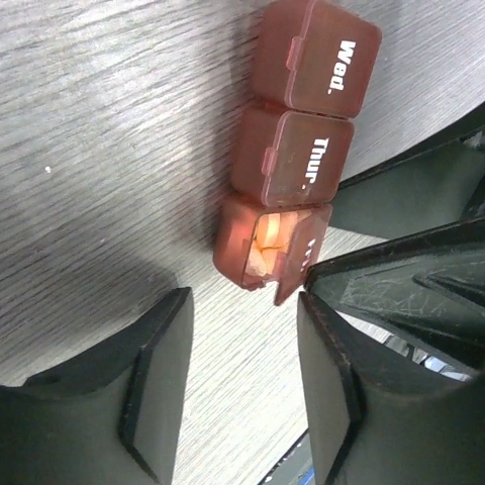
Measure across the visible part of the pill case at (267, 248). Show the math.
Physical size ≈ 3.8 cm
Opposite edges: (216, 240), (317, 257)
Size in pixels = sqrt((317 - 216)^2 + (257 - 240)^2) = 102 px
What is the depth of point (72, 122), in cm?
10.0
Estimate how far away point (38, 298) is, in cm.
11.3
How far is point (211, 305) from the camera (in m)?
0.167
